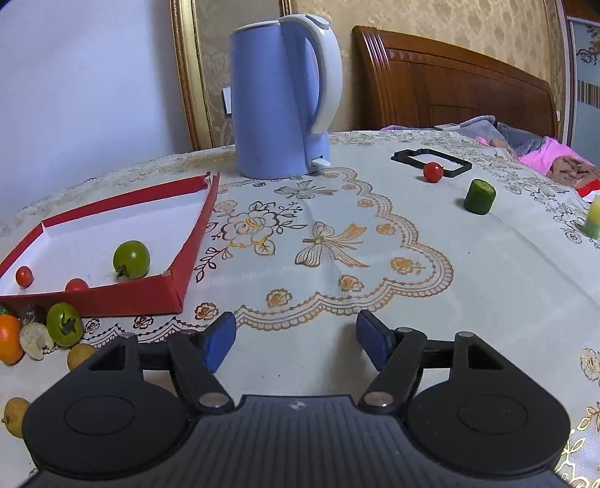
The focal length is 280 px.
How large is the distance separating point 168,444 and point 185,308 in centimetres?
16.1

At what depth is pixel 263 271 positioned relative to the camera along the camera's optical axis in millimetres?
218

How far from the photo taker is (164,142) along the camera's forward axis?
2.824 feet

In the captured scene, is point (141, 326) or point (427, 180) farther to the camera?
point (427, 180)

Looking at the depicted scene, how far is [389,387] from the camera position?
0.061 meters

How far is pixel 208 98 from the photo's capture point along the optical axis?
0.765 metres

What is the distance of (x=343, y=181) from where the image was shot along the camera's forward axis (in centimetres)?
35.6

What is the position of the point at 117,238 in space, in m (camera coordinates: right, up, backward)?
(-0.214, 0.015, -0.288)

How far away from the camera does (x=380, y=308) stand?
0.175m

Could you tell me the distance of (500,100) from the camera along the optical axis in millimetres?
1034

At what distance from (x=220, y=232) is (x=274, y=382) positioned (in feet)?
0.574

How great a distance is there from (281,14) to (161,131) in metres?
0.576

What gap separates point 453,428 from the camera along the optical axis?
0.138 feet

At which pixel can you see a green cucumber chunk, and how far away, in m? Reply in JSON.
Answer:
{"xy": [480, 196], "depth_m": 0.253}

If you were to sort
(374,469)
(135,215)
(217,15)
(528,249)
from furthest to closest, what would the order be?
(217,15) > (135,215) > (528,249) > (374,469)

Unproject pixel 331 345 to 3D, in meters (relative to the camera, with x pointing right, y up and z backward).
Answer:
(0.020, -0.054, -0.155)

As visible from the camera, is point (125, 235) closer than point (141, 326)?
No

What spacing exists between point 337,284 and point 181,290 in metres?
0.112
